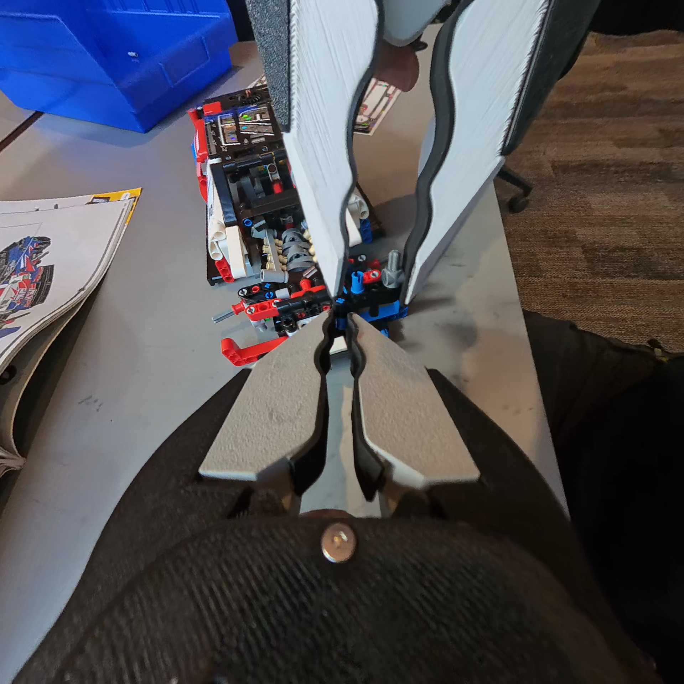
- Along the viewing direction, how far away is pixel column 491, row 460?
- 6.8 cm
- From the camera, how far is the sticker sheet at pixel column 373, row 107?
- 32.9 cm
- How far are the sticker sheet at pixel column 373, row 107 and the blue bin at pixel column 111, row 55 from each other?
- 50.5 cm
- In this picture, how far from the camera is the partly built lego car at pixel column 259, row 207?
- 18.4 cm
- Is the blue bin at pixel column 111, row 55 more in the foreground than the grey table at pixel column 129, row 370? True or false?
- false
- what is distance between the grey table at pixel column 129, row 370 and the partly built lego car at pixel column 259, row 207
- 14.1 cm
- Where along the depth axis is the open instruction manual at pixel column 55, row 259, counting from the camera?
- 25.5 cm
